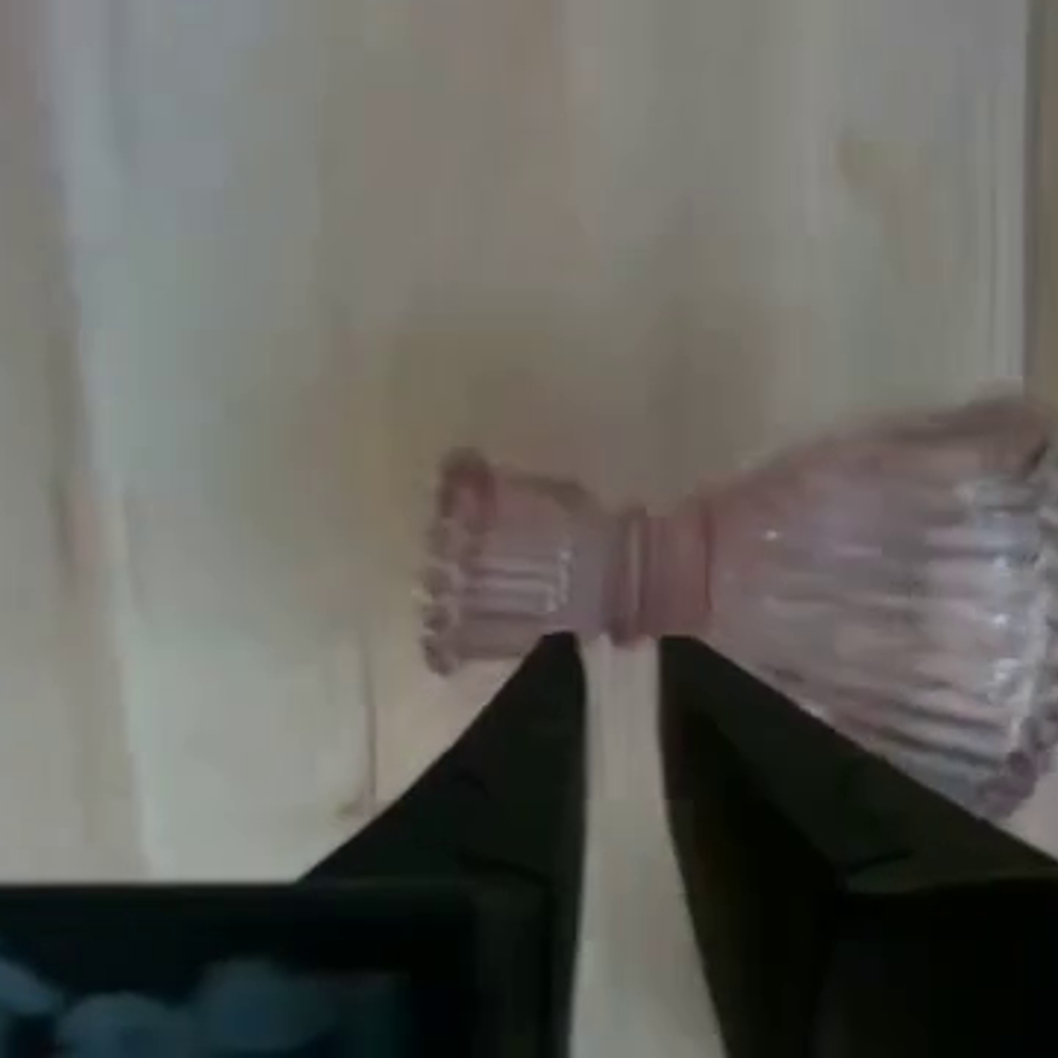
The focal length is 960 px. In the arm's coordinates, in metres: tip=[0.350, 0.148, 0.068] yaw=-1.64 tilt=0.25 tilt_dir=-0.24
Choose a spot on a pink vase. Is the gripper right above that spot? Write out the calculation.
Pink vase: pixel (868, 568)
Where the gripper would land: (592, 587)
Offset right in the picture ≈ 0.045 m
Offset up in the picture ≈ 0.005 m
Picture right, in the arm's axes = (cos(yaw), sin(yaw)) = (cos(-1.64), sin(-1.64)) = (-0.069, -0.998)
Picture up, in the arm's axes = (-sin(yaw), cos(yaw)) = (0.998, -0.069)
Move = offset right × picture right + offset up × picture up = 0.045 × (-0.069, -0.998) + 0.005 × (0.998, -0.069) = (0.002, -0.045) m
Goal = tip + move = (0.350, 0.148) + (0.002, -0.045) = (0.352, 0.103) m
Length of the move = √(0.002² + (-0.045)²) = 0.045 m
Lined up (within 0.02 m)? 0.045 ≥ 0.02, so no
